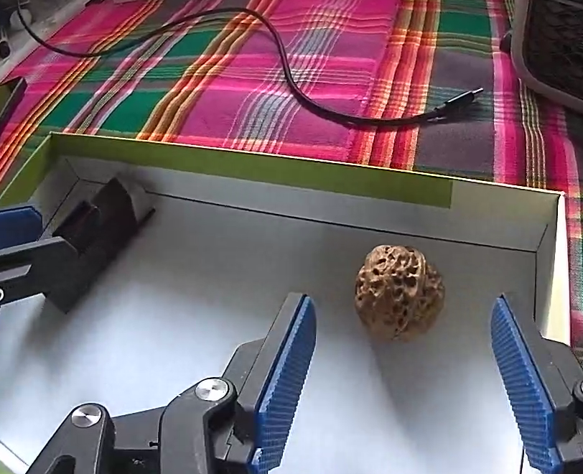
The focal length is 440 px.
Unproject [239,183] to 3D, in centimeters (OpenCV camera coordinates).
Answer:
(-2.1, -2.1, 17.8)

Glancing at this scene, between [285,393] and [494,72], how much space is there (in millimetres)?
214

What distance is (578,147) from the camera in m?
0.175

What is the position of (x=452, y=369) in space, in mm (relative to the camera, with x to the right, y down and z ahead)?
(51, 45, 134)

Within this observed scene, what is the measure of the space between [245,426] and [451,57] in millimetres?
235

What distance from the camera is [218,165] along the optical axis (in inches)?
6.85

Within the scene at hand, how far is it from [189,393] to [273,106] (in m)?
0.181

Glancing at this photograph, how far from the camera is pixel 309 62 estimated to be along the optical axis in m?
0.256

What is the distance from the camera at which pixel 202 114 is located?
240 mm

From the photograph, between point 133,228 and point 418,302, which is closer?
point 418,302

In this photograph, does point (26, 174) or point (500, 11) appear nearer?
point (26, 174)

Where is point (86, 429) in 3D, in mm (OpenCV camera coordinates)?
(-41, 36, 72)

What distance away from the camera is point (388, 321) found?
0.132 metres

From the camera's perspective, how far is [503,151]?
18.2 centimetres

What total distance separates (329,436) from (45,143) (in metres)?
0.193

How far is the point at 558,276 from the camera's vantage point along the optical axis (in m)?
0.112

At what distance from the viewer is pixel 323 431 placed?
5.22 inches

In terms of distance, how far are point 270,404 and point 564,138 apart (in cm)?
18.7

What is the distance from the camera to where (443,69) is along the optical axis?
22.9 centimetres

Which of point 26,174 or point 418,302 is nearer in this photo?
point 418,302

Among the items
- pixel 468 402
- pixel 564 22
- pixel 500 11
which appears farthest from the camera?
pixel 500 11

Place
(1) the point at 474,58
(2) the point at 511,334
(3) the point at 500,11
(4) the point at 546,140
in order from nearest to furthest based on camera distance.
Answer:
(2) the point at 511,334
(4) the point at 546,140
(1) the point at 474,58
(3) the point at 500,11

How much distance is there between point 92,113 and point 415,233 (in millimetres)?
232
